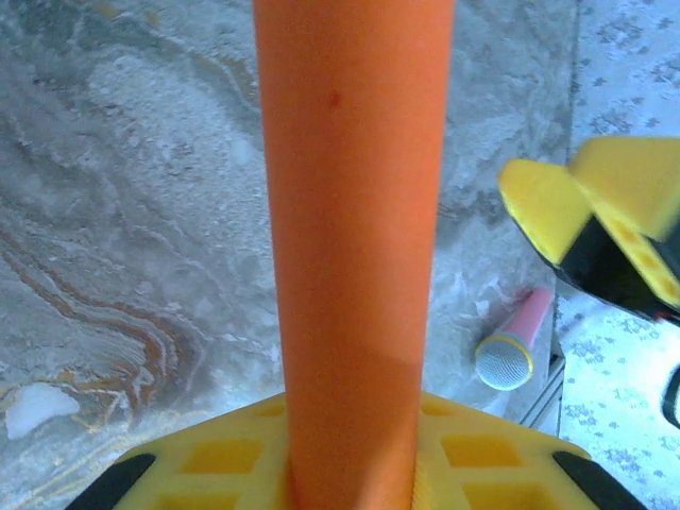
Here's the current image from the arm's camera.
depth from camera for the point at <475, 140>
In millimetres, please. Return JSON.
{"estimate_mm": 353}
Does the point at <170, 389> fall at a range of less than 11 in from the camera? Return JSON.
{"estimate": true}
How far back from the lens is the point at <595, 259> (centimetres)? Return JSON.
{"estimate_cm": 23.3}
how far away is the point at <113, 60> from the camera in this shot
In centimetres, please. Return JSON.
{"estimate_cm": 14.8}
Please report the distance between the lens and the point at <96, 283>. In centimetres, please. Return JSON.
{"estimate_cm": 15.5}
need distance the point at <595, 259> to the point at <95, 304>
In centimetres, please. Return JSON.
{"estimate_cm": 24.8}
